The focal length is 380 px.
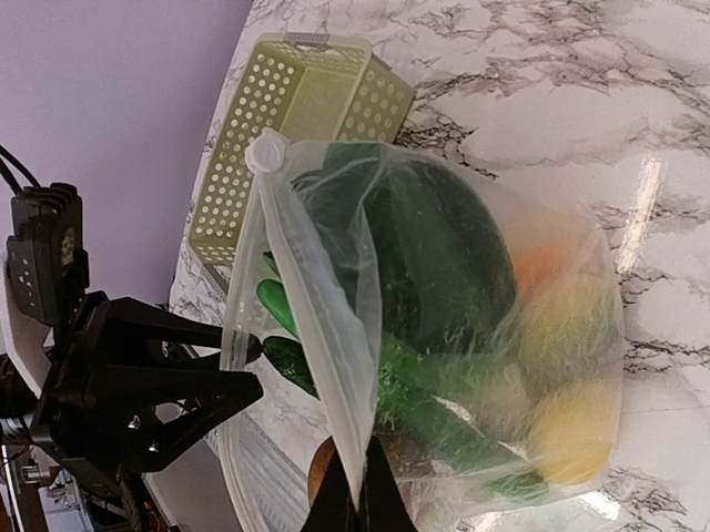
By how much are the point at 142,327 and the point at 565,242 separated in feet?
0.912

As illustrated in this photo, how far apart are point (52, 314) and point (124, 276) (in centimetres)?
67.0

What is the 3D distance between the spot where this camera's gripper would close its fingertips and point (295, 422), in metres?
0.379

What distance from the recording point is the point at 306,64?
449 millimetres

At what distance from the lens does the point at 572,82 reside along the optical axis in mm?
246

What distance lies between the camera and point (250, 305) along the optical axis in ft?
0.549

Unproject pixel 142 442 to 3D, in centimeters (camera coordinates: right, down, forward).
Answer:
(-9.9, 8.7, 15.4)

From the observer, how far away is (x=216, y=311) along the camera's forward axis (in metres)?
0.577

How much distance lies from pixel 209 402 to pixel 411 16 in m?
0.410

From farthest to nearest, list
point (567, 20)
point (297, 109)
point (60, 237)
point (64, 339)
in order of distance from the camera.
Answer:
point (297, 109) > point (567, 20) > point (64, 339) > point (60, 237)

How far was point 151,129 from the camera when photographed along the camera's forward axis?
64.2 centimetres

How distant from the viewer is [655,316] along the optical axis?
0.203 metres

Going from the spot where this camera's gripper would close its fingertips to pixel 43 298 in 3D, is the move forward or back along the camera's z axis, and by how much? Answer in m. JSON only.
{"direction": "forward", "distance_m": 0.022}

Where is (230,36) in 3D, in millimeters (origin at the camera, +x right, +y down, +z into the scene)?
(-241, -473, 677)

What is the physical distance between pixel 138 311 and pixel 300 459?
339 mm

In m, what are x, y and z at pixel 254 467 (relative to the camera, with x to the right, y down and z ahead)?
(-0.134, 0.299, 0.496)

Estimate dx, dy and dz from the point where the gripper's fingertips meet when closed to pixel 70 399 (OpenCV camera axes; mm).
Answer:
(-118, 6, 33)

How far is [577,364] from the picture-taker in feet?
0.708

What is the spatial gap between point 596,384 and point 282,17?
628mm

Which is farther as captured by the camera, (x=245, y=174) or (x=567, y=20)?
(x=245, y=174)

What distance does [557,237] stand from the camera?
0.828 feet

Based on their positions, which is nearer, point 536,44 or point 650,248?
point 650,248

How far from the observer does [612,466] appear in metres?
0.209

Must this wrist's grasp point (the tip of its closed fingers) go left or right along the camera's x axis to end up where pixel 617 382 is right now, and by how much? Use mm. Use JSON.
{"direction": "right", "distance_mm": 189}

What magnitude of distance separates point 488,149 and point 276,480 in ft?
1.567

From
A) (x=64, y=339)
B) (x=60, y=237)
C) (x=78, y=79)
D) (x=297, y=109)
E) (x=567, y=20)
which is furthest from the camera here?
(x=78, y=79)

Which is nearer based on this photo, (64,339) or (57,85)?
(64,339)
